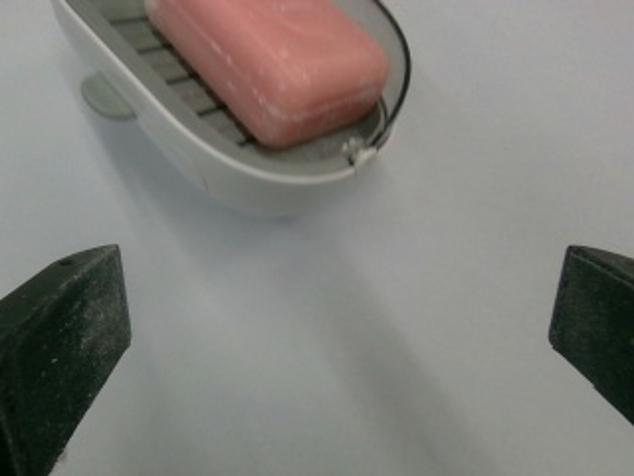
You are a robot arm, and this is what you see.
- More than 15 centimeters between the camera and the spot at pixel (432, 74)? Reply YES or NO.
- YES.
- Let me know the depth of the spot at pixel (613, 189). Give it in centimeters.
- Roughly 18 centimeters.
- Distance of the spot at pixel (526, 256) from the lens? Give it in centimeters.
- Maybe 17 centimeters.
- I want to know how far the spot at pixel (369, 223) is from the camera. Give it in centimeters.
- It's 17 centimeters away.
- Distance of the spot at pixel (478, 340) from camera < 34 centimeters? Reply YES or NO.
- YES.
